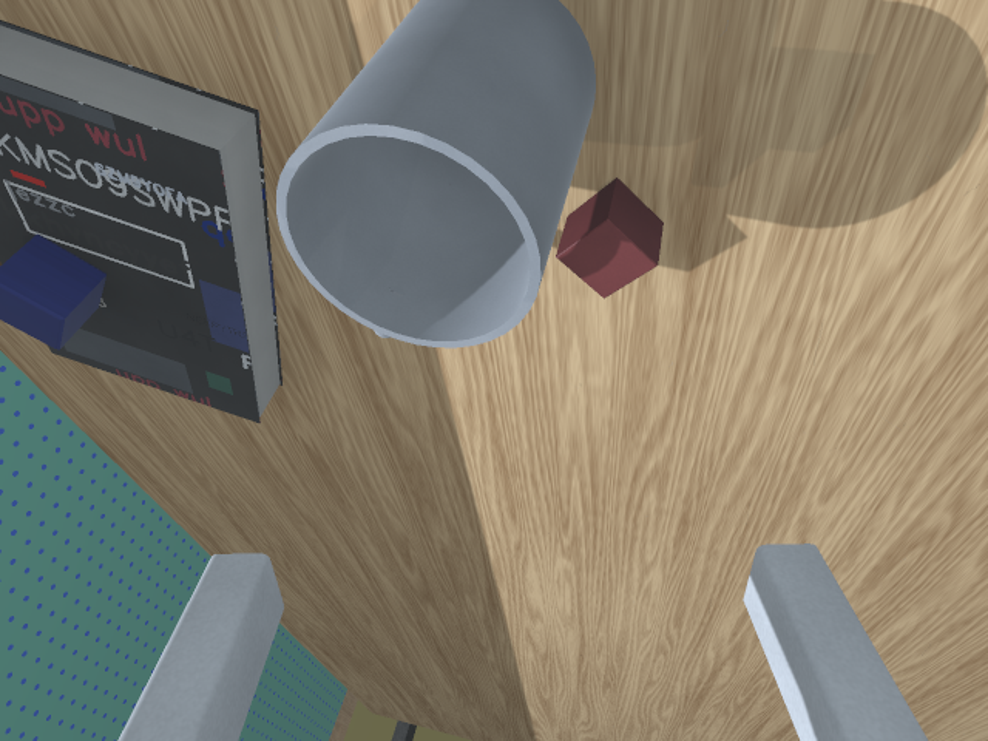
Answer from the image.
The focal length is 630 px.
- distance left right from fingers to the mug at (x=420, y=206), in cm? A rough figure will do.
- Estimate: 3 centimetres to the left.
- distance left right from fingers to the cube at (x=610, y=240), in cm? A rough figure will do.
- Estimate: 4 centimetres to the right.
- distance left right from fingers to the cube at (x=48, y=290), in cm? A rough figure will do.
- Estimate: 23 centimetres to the left.
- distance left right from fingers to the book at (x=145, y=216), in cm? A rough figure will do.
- Estimate: 17 centimetres to the left.
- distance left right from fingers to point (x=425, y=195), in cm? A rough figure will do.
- Estimate: 3 centimetres to the left.
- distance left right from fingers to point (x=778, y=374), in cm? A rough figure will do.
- Estimate: 14 centimetres to the right.
